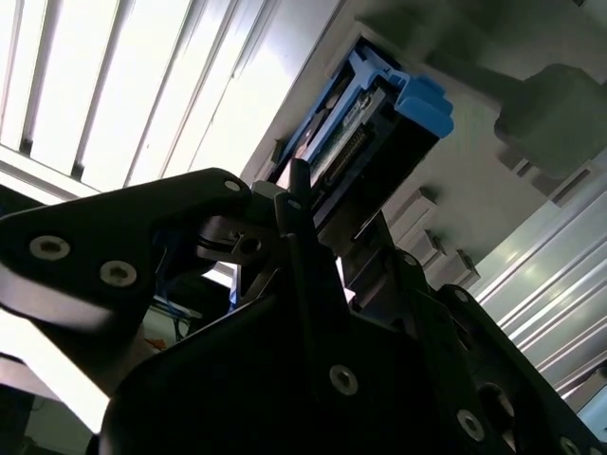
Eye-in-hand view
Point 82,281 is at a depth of 2.6in.
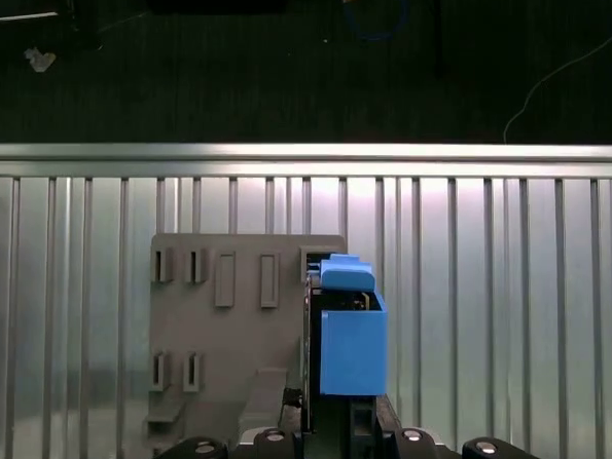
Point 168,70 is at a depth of 49.0in.
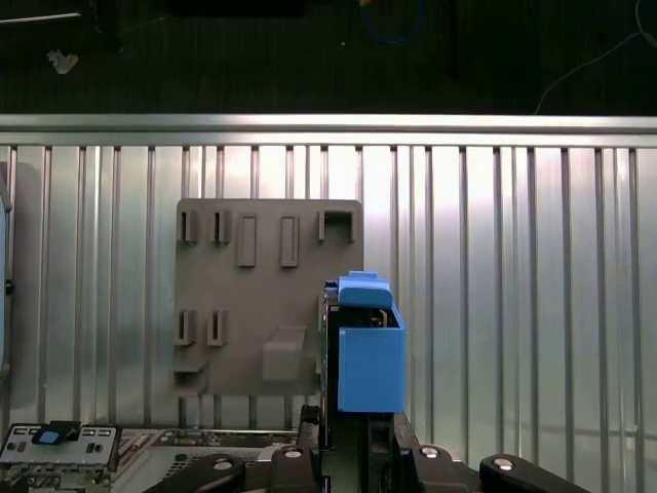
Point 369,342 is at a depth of 4.6in.
